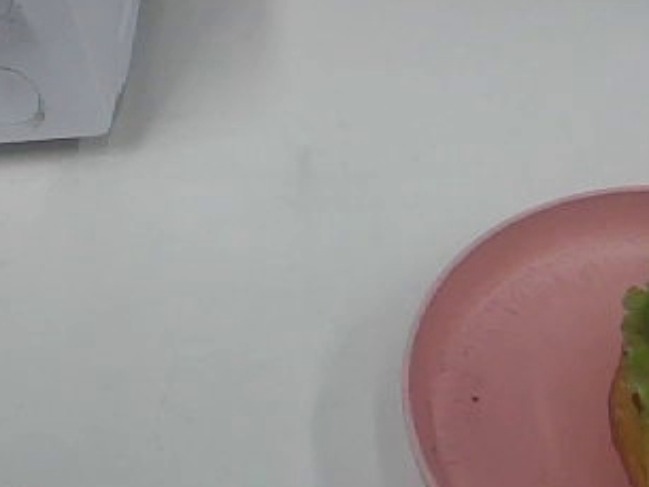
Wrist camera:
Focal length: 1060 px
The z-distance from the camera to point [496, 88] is 55.9 cm.
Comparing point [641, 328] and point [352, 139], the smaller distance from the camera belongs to point [641, 328].
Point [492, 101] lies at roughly 55.2 cm from the camera.
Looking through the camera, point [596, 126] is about 53.3 cm away.
